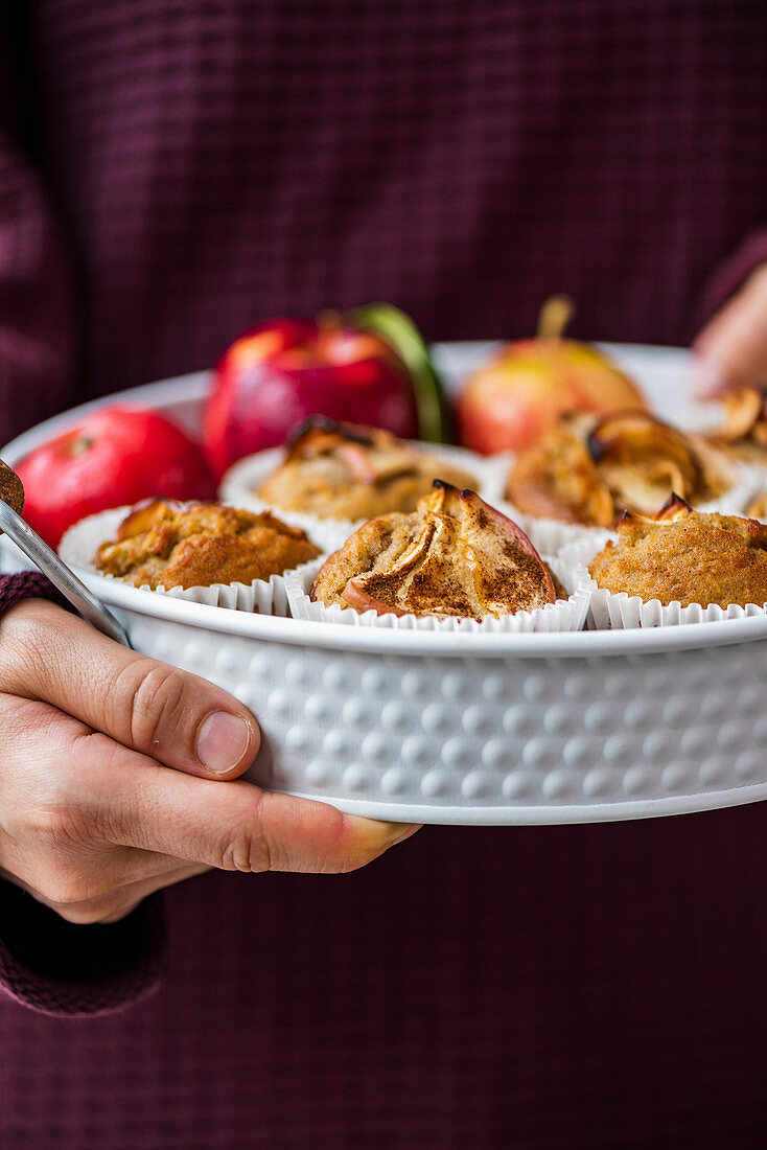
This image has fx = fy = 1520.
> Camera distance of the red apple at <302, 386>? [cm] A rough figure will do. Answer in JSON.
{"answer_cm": 48}
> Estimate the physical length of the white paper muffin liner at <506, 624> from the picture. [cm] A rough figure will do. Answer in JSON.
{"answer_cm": 7}
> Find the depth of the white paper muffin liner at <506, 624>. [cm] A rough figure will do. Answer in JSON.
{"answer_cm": 33}
